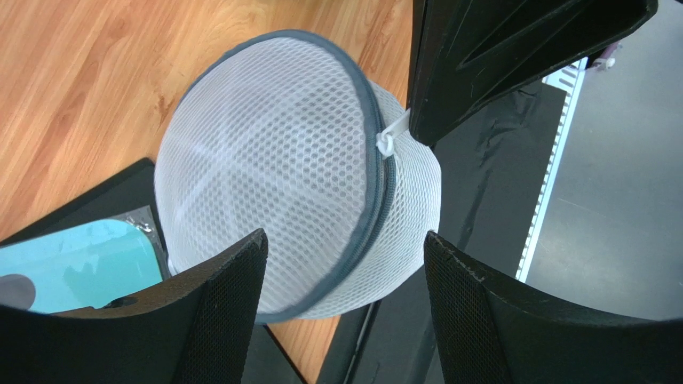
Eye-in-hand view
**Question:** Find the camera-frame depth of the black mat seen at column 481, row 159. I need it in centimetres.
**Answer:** Maybe 33.0 cm.

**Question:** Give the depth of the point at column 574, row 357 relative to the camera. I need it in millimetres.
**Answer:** 51 mm from the camera.

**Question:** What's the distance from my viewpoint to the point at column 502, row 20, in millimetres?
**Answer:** I'd estimate 102 mm.

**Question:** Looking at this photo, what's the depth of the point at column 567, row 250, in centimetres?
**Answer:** I'd say 33.9 cm.

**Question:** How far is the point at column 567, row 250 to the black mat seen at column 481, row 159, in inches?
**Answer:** It comes to 5.0 in.

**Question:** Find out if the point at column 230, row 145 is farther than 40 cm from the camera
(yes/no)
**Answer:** No

